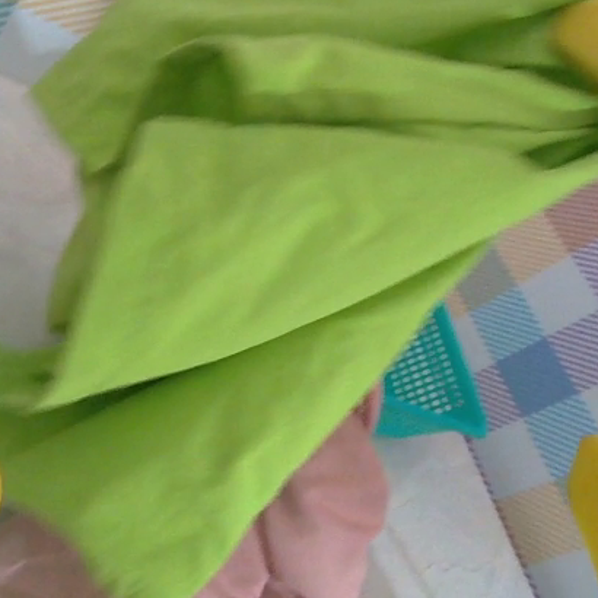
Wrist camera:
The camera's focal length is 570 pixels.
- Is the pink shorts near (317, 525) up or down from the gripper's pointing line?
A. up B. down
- B
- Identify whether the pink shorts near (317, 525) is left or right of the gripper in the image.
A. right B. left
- A
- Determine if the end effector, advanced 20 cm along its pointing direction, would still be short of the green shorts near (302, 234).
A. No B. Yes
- A
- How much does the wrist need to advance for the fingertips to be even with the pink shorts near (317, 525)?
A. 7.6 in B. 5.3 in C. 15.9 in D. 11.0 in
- A
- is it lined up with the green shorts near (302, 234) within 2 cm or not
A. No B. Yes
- B
